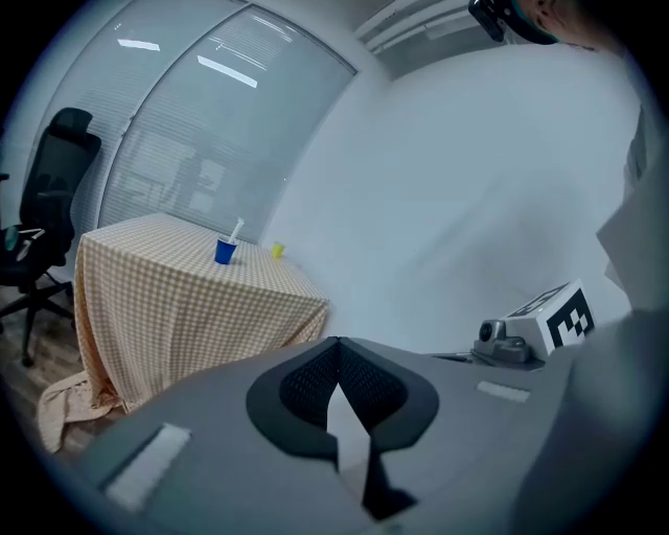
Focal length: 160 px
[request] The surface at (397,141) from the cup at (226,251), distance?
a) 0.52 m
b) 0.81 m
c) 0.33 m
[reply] b)
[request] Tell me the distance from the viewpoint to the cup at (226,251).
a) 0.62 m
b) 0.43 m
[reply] b)
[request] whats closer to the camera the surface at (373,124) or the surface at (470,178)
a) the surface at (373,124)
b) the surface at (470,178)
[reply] b)
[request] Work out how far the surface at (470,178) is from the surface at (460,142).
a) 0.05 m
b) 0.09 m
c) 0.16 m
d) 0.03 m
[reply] c)
